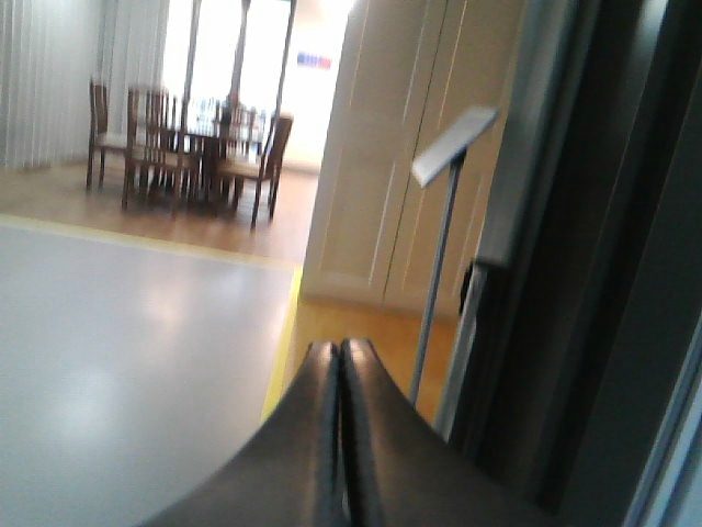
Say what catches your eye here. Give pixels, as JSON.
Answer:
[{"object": "sign stand", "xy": [439, 253]}]

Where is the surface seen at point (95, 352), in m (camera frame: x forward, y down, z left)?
(2.255, 0.474, 0.992)

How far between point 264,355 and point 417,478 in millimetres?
2401

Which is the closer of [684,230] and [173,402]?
[684,230]

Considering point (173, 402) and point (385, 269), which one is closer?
point (173, 402)

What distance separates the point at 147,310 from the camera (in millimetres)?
2720

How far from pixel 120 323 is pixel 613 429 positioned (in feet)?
8.305

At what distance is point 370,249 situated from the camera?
3.009 meters

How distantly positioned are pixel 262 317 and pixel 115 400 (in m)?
0.928

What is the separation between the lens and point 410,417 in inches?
3.38

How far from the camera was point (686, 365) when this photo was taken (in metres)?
0.300

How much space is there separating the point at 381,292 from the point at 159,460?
1.633 metres

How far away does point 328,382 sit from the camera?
0.317 feet

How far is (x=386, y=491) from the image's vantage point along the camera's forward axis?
0.065m

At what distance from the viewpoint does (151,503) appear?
4.934ft

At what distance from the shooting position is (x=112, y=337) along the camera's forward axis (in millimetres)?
2404

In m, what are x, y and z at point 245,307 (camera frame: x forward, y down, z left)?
(2.872, 0.372, 0.490)

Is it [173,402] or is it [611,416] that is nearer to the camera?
[611,416]
